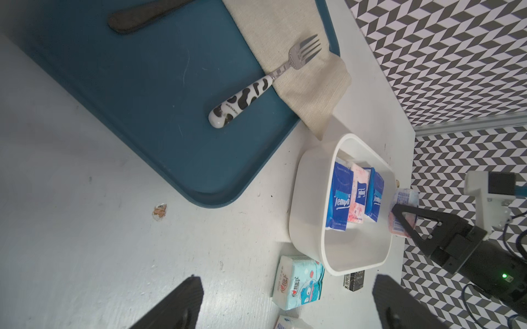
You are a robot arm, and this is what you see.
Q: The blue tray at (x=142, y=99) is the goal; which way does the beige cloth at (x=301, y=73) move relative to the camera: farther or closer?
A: Closer
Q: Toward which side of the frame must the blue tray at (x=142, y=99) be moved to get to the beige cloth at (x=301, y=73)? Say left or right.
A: Right
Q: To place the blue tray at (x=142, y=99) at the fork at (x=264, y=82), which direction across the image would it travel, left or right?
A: Right
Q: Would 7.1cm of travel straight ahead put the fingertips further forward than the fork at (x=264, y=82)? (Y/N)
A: N
